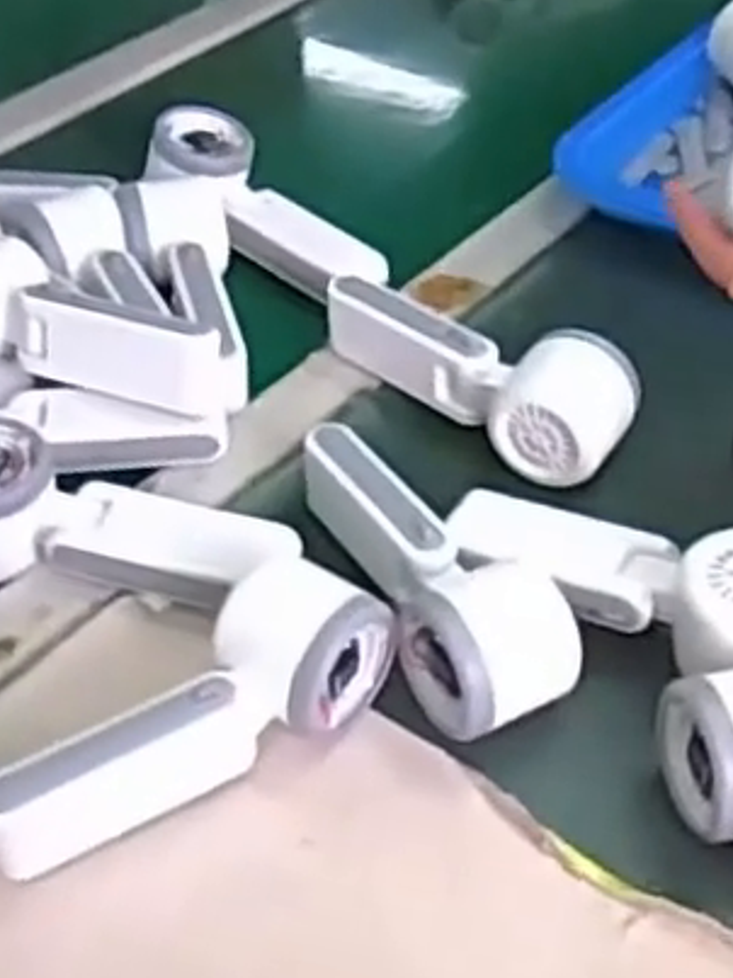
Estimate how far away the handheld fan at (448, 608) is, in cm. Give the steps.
Opposite edges: (336, 422), (506, 726)
Actual span ≈ 14.7 cm
Apparent span = sqrt((506 - 336)^2 + (726 - 422)^2) = 348 px
Focal length ≈ 1460 px
Distance = focal length * actual span / apparent span = 1460 * 14.7 / 348 = 61.7 cm
